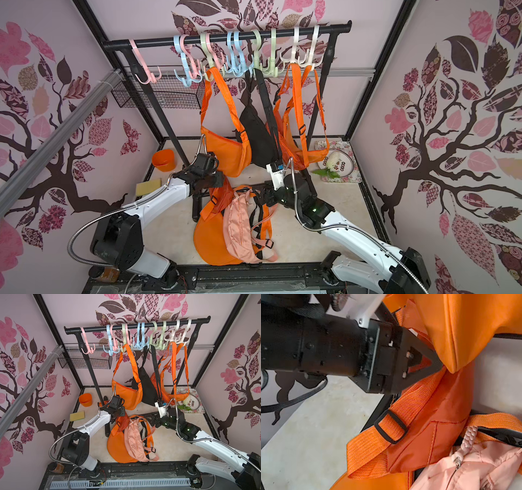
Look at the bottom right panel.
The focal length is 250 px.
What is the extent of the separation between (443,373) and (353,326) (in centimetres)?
15.1

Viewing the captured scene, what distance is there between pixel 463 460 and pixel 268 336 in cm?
22.1

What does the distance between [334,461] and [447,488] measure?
0.961ft

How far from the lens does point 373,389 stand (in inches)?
10.23

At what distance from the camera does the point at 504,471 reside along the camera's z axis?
10.41 inches

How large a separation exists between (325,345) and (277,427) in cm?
57.3

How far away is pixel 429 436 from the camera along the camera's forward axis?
0.32m

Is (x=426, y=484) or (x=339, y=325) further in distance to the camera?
(x=426, y=484)

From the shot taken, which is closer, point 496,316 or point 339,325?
point 496,316

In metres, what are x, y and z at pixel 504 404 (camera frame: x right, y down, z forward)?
(0.176, 0.018, 0.361)

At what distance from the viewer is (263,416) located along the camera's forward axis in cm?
71.9

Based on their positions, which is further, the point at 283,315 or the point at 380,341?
the point at 380,341

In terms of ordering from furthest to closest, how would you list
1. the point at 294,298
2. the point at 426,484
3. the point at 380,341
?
the point at 426,484
the point at 380,341
the point at 294,298

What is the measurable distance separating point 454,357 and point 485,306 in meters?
0.05

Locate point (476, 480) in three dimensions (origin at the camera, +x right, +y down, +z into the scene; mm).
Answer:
(93, 90, 262)

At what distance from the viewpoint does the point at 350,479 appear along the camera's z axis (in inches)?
15.79

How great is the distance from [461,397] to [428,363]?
0.221 feet

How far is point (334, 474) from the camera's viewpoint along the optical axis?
49.1cm

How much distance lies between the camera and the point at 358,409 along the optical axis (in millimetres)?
557

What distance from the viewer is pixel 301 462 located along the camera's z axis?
1.845ft

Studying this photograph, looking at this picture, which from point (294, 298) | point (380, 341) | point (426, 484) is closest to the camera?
point (294, 298)

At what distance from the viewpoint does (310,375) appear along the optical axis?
0.841ft

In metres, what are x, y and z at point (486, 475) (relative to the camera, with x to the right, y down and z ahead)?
(0.107, 0.086, 0.265)
